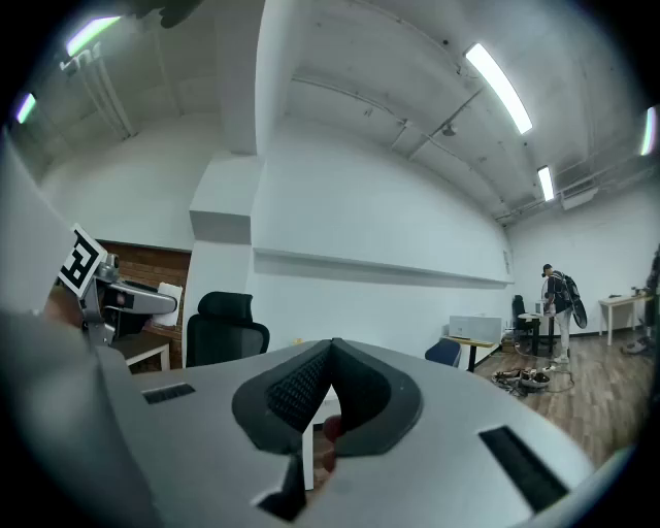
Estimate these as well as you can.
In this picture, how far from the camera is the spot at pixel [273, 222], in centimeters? It's about 104.8 cm away.
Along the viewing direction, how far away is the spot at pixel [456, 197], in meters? I'd estimate 2.027 m.
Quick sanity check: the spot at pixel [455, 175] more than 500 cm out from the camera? No.
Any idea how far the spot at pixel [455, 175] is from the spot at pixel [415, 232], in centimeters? Looks like 165.0 cm.
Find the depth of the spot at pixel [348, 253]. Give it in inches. Its depth is about 46.3 in.
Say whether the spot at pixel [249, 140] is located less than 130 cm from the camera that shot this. Yes.
